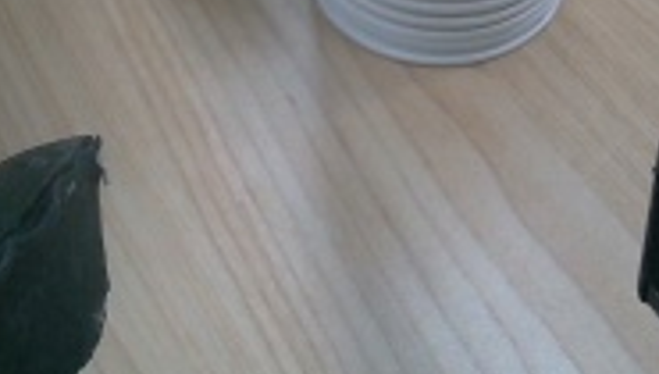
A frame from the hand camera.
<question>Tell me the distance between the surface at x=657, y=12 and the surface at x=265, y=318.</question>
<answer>The real-world distance between the surface at x=657, y=12 and the surface at x=265, y=318 is approximately 13.4 centimetres.</answer>
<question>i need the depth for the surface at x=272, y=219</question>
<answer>The surface at x=272, y=219 is at a depth of 18.5 centimetres.</answer>
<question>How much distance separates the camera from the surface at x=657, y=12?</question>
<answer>The z-distance from the camera to the surface at x=657, y=12 is 21.1 centimetres.</answer>
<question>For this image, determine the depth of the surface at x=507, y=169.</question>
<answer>The camera is separated from the surface at x=507, y=169 by 18.9 centimetres.</answer>
